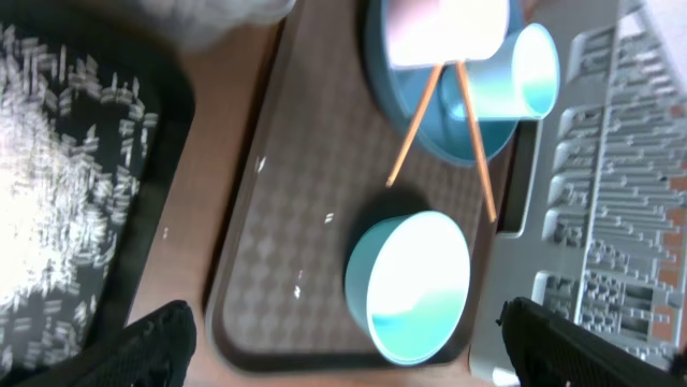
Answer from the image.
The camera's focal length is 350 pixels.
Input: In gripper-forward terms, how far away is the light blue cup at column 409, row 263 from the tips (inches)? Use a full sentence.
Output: In the pointing direction, the distance still to close between the jaws and the light blue cup at column 409, row 263 is 7.8in.
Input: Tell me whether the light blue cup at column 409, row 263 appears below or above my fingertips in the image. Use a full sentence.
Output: The light blue cup at column 409, row 263 appears above the fingertips in the image.
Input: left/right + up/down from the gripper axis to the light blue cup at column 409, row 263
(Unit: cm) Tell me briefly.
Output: Go 6.0cm to the right and 13.2cm down.
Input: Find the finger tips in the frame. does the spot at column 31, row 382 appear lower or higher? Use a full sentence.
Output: The spot at column 31, row 382 is lower in the frame.
